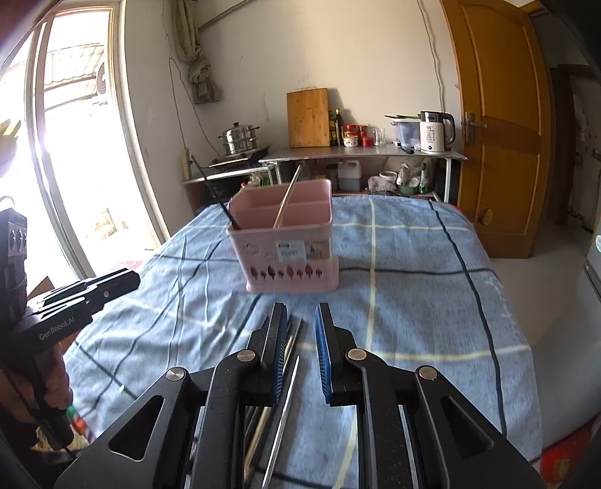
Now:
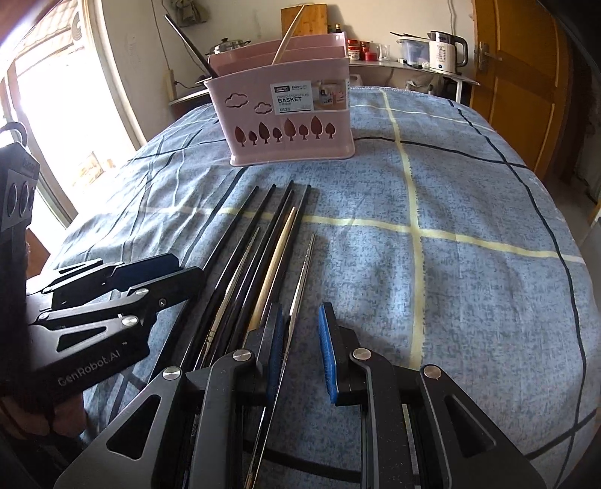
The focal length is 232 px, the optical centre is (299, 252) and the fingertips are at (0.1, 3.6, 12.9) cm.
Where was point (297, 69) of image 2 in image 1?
[294, 232]
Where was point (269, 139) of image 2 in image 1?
[275, 277]
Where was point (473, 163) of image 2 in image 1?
[432, 282]
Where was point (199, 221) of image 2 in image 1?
[228, 338]
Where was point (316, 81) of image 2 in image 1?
[307, 241]
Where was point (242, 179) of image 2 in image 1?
[256, 308]
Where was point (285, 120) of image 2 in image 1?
[286, 265]
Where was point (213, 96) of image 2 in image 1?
[234, 242]
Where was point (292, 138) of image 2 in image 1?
[291, 278]
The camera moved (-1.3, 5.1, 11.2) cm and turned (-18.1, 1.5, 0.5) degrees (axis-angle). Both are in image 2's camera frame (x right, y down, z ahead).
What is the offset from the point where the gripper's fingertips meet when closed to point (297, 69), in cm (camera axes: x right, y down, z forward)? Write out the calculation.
Match in image 1: (294, 232)
Lens distortion: too large to triangulate
Estimated depth: about 16.1 cm
Right of the camera: about -0.2 cm
Down from the camera: about -16.6 cm
From the fingertips = (right, down, depth) - fingertips = (-0.2, -16.6, 16.1) - (0.1, 3.6, 12.9) = (-0.3, -20.2, 3.2) cm
Between the fingers? no
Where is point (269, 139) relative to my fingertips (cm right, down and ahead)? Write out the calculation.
Match in image 1: (275, 277)
Lens distortion: too large to triangulate
Estimated depth: about 22.8 cm
Right of the camera: about -3.3 cm
Down from the camera: about -12.2 cm
From the fingertips = (right, down, depth) - fingertips = (-3.3, -12.2, 22.8) - (0.1, 3.6, 12.9) = (-3.4, -15.8, 9.9) cm
Between the fingers? no
